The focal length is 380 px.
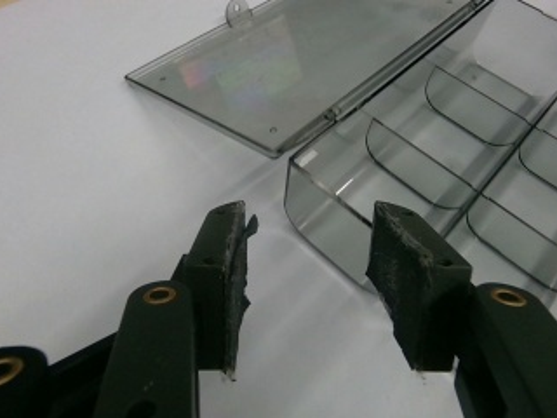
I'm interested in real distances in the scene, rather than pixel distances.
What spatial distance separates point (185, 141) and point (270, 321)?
0.343 feet

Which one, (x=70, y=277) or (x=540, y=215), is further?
(x=540, y=215)

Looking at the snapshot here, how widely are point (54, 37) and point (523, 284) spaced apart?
0.297 meters

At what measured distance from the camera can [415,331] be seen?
0.078m

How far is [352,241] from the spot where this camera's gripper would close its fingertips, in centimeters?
4.2

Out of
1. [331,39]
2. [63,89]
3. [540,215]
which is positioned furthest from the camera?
[331,39]

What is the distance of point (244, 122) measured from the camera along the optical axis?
212 millimetres

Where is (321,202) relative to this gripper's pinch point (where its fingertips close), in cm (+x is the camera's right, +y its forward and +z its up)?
(0.7, 3.1, 1.0)

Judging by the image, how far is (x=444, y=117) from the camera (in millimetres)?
222

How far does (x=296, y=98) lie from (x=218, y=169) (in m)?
0.069

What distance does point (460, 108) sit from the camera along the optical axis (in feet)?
0.743

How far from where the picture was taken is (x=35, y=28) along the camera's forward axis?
239 mm

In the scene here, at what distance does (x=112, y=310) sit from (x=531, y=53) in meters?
0.266

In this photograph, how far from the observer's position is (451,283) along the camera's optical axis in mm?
72

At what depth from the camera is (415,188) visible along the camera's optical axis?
19.4cm

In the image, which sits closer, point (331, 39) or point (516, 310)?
point (516, 310)

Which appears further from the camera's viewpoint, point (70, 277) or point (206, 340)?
point (70, 277)

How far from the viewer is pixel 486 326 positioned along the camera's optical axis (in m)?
0.064

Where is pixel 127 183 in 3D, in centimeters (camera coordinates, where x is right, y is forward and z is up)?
(-7.4, 18.6, 1.2)

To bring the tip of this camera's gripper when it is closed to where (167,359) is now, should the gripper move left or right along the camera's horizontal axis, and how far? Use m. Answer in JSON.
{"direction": "left", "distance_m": 0.025}

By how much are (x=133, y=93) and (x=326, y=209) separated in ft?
0.466

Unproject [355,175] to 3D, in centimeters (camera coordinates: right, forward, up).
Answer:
(4.0, 19.6, 1.8)

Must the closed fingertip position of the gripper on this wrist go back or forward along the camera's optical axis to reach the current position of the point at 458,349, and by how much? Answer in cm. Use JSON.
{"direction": "back", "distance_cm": 3.8}

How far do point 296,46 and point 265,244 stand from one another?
146 mm

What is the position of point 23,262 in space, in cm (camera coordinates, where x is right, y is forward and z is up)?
(-11.0, 16.2, -2.3)

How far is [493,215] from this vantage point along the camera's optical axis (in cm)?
18.9

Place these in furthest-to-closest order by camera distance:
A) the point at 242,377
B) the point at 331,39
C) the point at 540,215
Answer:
1. the point at 331,39
2. the point at 540,215
3. the point at 242,377
